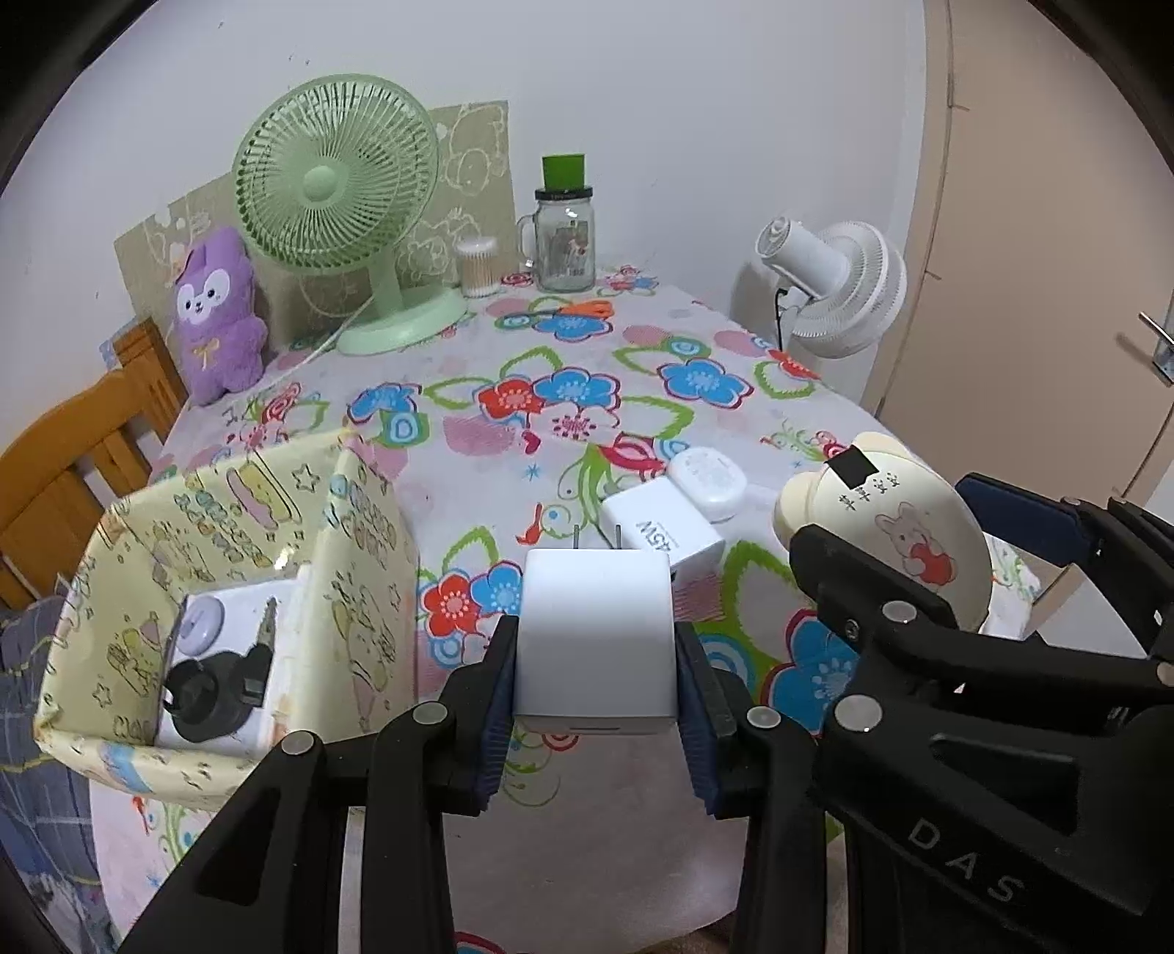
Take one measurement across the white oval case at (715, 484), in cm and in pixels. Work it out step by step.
True size ≈ 5.1 cm
Edge pixels: (683, 450), (739, 510)
Apparent size = √((739 - 683)² + (510 - 450)²) = 82 px
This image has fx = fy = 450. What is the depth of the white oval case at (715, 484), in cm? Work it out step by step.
Distance = focal length · true size / apparent size = 450 · 5.1 / 82 = 28.0 cm
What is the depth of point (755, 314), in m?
0.869
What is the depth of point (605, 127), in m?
0.493
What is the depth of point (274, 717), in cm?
15.0
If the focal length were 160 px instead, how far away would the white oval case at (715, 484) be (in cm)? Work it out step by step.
Distance = focal length · true size / apparent size = 160 · 5.1 / 82 = 10.0 cm
